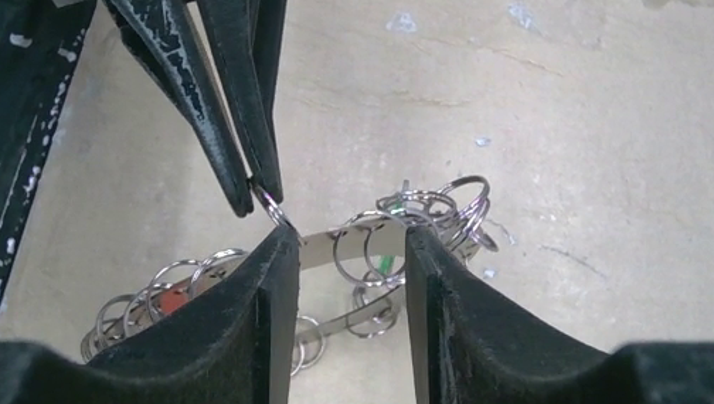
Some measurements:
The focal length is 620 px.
| the point at column 505, row 311 depth estimate | 93 millimeters |
| the point at column 187, row 16 depth value | 144 millimeters |
| the point at column 397, row 97 distance to camera | 333 millimeters |
| real distance the point at column 643, row 251 to the point at column 37, row 136 | 315 millimeters |
| real distance the point at column 187, row 16 to the point at column 643, row 90 | 278 millimeters |
| depth at the point at column 643, row 251 | 304 millimeters |
| 3D distance between the point at column 397, row 97 and the point at column 356, row 142 | 35 millimeters |
